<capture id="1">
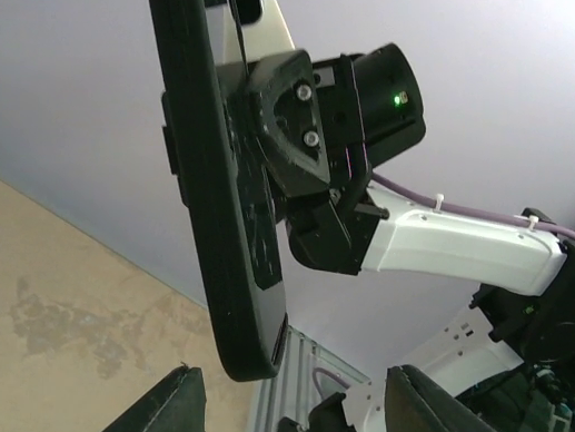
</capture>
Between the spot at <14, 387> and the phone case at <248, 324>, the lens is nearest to the phone case at <248, 324>.
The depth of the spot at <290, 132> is 20 cm.
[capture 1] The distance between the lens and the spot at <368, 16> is 62 cm.
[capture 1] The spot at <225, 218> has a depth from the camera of 10 cm.
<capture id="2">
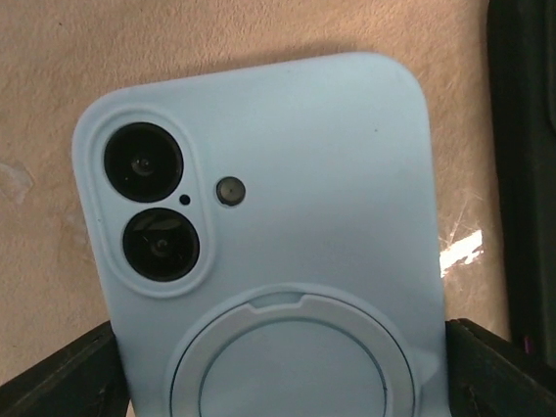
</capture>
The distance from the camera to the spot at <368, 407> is 8 cm.
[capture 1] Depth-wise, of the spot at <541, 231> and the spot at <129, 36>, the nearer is the spot at <541, 231>.
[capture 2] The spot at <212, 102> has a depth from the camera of 8 cm.
